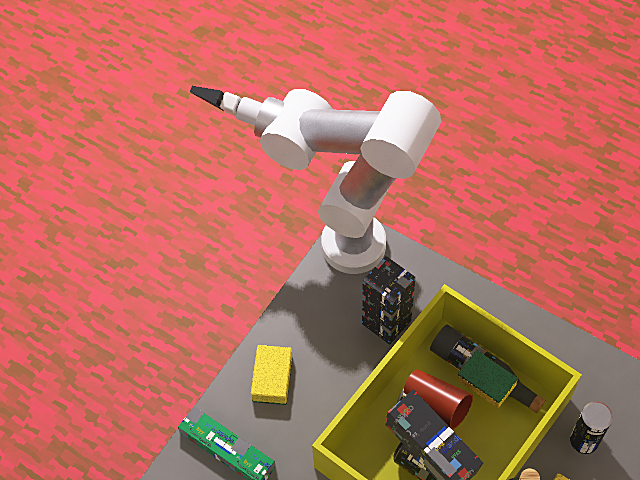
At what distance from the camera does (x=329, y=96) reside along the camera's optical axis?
322.2 cm

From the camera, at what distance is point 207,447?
2031 millimetres

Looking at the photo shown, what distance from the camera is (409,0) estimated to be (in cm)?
339.6

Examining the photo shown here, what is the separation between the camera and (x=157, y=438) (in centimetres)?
271.8

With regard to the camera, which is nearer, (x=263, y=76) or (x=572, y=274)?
(x=572, y=274)

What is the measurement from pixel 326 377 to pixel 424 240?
92.3cm

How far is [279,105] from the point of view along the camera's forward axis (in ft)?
6.569

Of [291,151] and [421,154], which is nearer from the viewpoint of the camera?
[421,154]

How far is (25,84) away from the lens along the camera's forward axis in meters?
3.273

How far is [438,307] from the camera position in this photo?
6.915 feet

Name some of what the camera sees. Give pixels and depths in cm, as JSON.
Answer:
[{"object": "sponge", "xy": [487, 379], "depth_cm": 201.8}, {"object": "box", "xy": [387, 299], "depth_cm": 200.8}]

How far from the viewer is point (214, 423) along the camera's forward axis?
2053 mm

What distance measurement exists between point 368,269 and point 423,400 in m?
0.395

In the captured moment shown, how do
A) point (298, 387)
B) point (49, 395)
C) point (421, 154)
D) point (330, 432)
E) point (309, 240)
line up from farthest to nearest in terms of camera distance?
point (309, 240), point (49, 395), point (298, 387), point (330, 432), point (421, 154)

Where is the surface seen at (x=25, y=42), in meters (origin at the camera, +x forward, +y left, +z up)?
(3.353, 0.888, 0.596)

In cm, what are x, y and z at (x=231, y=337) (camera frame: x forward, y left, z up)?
(284.8, 22.7, -25.0)

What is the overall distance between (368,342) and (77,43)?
5.391 ft

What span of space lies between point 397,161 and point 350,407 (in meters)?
0.455
